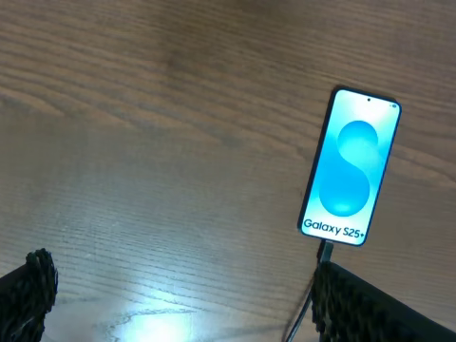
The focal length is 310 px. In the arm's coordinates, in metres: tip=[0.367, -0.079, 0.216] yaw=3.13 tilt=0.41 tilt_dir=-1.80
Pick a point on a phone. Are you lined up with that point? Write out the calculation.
Phone: at (364, 113)
Spot straight below the gripper: (162, 191)
Error right in the picture ≈ 0.206 m
Error up in the picture ≈ 0.082 m
Picture right, in the arm's axes = (cos(yaw), sin(yaw)) = (cos(3.13), sin(3.13)) = (-1.000, 0.012)
Picture up, in the arm's axes = (-sin(yaw), cos(yaw)) = (-0.012, -1.000)
Move = error right * picture right + error up * picture up = 0.206 * (-1.000, 0.012) + 0.082 * (-0.012, -1.000) = (-0.207, -0.080) m
Target = tip + move = (0.367, -0.079) + (-0.207, -0.080) = (0.160, -0.159) m
Distance to move = sqrt((-0.207)^2 + (-0.080)^2) = 0.222 m
Lined up (within 0.02 m)? 0.222 >= 0.02, so no
